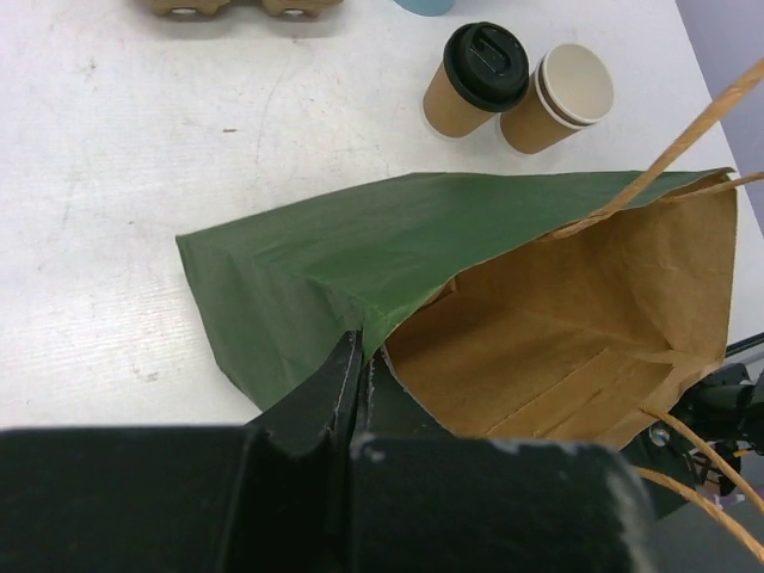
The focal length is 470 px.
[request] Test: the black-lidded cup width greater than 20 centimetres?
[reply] No.
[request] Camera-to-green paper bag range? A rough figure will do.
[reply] 32 centimetres.
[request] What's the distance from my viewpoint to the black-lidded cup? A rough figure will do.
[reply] 42 centimetres.
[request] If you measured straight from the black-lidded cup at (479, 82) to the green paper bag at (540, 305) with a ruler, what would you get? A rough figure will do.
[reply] 22 centimetres.
